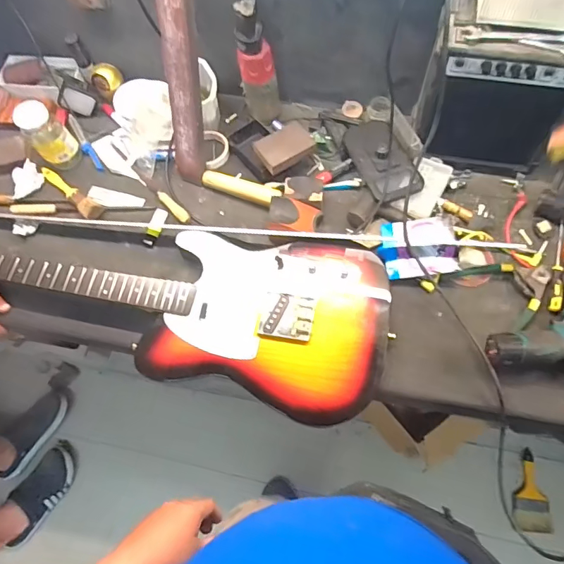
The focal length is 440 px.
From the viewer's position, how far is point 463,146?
33.05 inches

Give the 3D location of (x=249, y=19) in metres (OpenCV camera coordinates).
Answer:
(-0.056, -0.456, 0.771)

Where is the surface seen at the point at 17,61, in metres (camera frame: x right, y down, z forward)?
(-0.590, -0.492, 1.000)

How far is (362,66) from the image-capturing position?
834 millimetres

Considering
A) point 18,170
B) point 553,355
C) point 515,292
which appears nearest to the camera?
point 553,355

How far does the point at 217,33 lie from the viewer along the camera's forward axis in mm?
859

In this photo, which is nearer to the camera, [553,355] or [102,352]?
[553,355]

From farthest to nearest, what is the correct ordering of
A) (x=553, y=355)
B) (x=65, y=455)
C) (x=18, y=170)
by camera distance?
(x=65, y=455)
(x=18, y=170)
(x=553, y=355)

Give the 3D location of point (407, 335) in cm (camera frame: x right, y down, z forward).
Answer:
(21.8, 9.4, 76.6)

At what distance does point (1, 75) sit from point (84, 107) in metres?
0.211

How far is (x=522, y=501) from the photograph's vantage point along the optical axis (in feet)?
4.355

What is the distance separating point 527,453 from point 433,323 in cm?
88.5

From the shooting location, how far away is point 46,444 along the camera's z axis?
4.714ft

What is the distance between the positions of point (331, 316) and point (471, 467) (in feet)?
3.077

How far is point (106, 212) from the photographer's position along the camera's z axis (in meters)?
0.889

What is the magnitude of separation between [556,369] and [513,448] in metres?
0.814

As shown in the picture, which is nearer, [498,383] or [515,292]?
[498,383]

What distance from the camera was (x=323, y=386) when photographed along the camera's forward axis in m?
0.680

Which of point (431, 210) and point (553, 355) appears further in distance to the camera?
point (431, 210)

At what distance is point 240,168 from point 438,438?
2.859ft

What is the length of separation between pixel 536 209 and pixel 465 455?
85.5cm

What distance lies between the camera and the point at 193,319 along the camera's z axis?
2.420 ft

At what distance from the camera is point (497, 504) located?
1.297 metres
